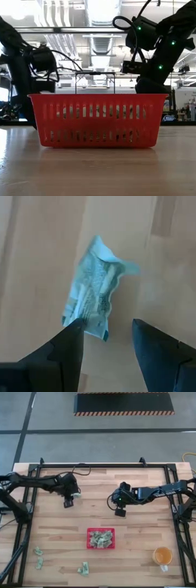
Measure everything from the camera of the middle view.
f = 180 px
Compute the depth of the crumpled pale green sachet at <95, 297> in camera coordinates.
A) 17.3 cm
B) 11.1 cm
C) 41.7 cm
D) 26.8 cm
B)
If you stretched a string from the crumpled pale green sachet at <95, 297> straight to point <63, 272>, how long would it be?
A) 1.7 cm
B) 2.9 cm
B)
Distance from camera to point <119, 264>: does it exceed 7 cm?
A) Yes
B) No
A)
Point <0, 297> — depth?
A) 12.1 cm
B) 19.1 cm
A)
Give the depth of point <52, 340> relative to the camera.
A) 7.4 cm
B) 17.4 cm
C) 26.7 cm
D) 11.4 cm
A)
